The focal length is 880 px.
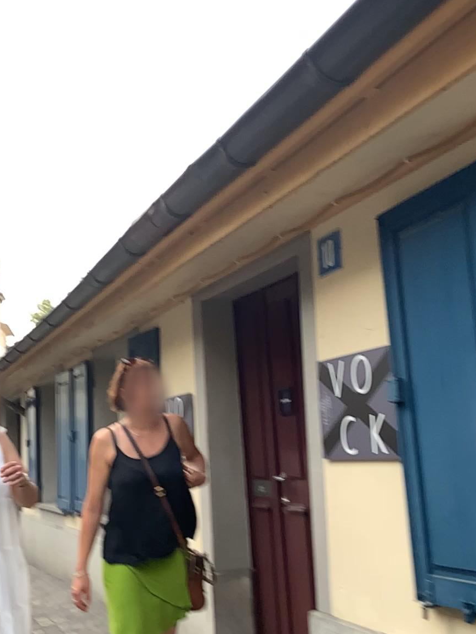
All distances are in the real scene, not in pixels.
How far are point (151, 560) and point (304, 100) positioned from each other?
200 centimetres

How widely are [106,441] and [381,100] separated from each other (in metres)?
2.00

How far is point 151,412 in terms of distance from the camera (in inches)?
147

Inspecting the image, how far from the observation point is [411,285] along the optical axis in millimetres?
2809

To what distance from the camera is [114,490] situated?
3.65 metres

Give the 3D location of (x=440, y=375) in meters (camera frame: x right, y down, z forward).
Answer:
(0.60, 0.18, 2.63)

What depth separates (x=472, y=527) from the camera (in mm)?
2462

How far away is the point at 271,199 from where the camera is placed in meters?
3.18

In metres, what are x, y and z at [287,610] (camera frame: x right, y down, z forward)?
(0.25, 1.45, 4.39)

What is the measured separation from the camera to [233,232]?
12.2ft

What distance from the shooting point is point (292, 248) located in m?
3.86

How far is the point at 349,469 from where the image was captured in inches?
126

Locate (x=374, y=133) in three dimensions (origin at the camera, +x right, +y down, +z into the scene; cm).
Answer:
(39, -53, 250)

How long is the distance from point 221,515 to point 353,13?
3.26 meters

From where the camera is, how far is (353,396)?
10.5 ft
